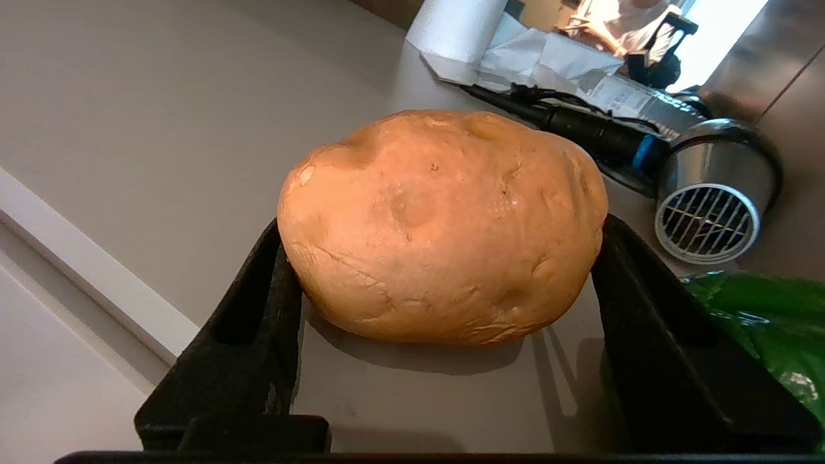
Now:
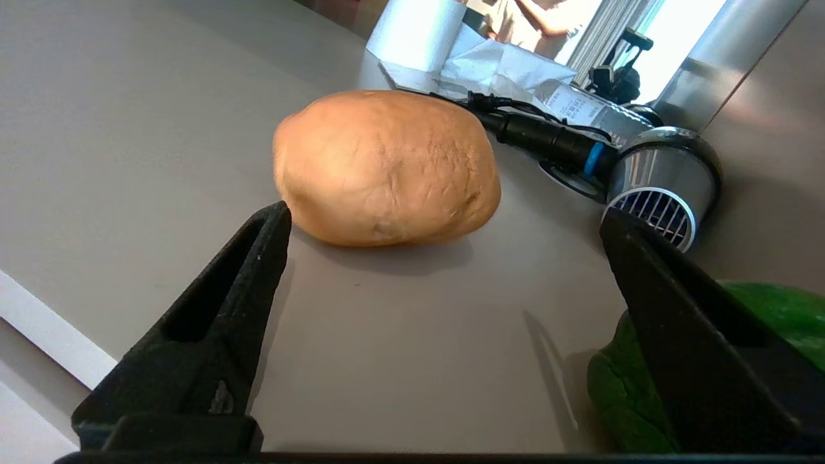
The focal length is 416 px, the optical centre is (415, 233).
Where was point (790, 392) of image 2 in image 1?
on the gripper
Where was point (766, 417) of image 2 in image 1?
on the gripper
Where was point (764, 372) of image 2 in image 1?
on the gripper
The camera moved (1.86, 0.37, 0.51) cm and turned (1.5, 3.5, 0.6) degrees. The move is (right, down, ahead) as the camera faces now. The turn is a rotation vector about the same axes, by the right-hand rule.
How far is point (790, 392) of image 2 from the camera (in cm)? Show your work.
In image 1: it moves with the camera, so can't triangulate
Estimated depth ≈ 6.6 cm
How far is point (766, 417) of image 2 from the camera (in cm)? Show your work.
In image 1: it moves with the camera, so can't triangulate
Estimated depth ≈ 6.6 cm
